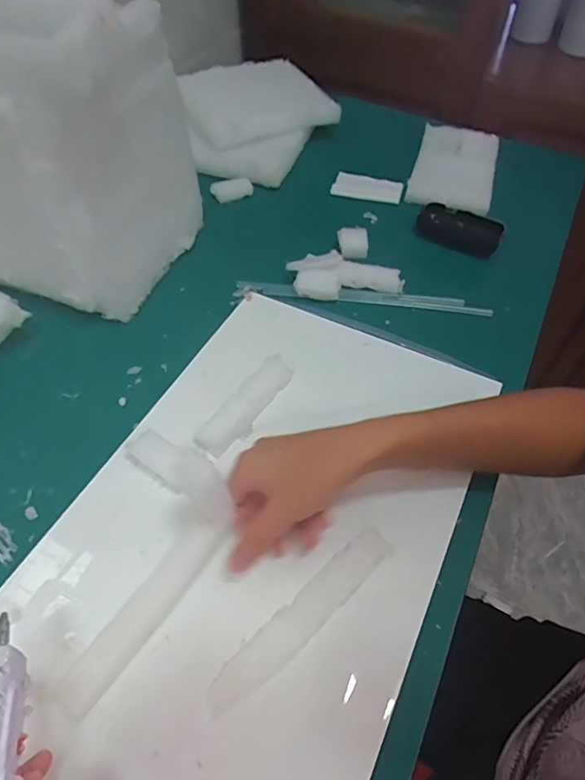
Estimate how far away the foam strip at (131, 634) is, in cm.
37.3
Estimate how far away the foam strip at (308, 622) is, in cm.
36.8
